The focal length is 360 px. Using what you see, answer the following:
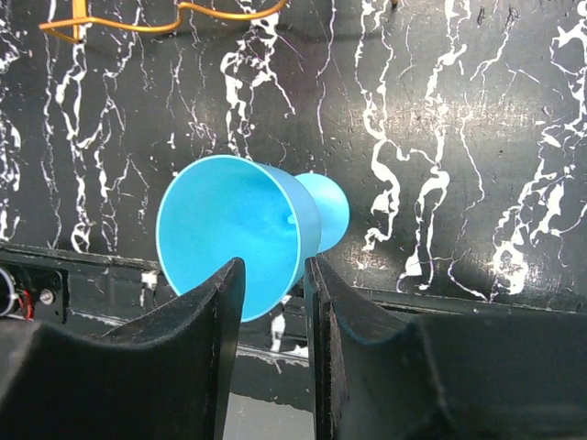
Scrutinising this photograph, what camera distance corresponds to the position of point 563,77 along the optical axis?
0.267 meters

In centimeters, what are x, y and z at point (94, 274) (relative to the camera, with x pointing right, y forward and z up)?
(-23.7, 42.7, -6.1)

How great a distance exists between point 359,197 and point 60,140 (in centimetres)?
35.2

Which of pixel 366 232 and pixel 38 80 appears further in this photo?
pixel 38 80

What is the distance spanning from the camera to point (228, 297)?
0.110 m

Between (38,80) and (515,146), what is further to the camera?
(38,80)

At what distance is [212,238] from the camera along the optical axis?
0.726 feet

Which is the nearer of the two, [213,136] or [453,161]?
[453,161]

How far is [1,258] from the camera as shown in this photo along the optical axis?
0.464 metres

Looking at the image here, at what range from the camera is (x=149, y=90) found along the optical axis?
1.227 feet

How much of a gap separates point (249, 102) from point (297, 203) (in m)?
0.203

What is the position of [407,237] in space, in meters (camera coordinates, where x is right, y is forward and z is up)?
(0.099, 0.314, -0.013)

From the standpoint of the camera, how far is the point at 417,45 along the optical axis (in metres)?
0.294

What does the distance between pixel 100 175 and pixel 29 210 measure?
122 millimetres

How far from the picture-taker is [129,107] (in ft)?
1.259

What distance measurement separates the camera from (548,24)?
0.266 m

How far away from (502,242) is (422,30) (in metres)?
0.185

